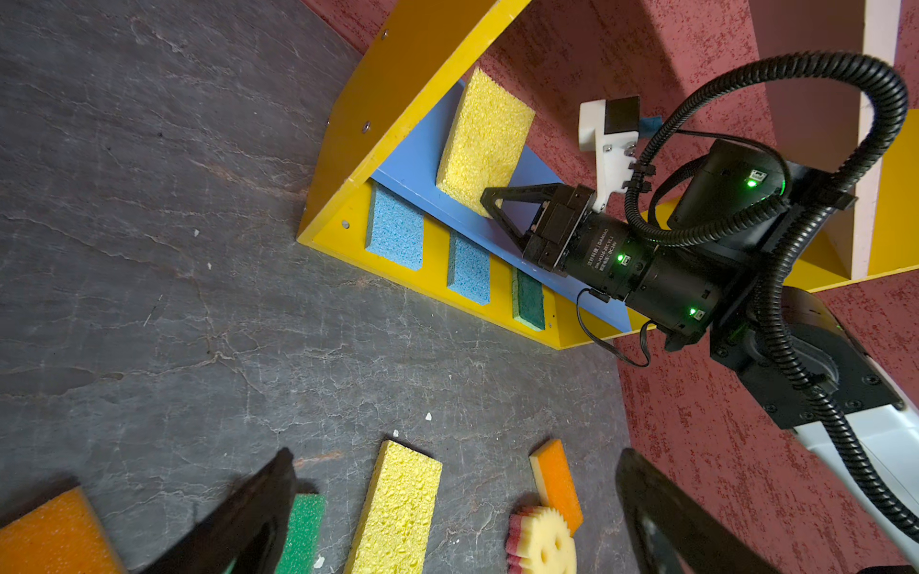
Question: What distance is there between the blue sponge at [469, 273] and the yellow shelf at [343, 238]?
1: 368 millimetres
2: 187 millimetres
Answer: 2: 187 millimetres

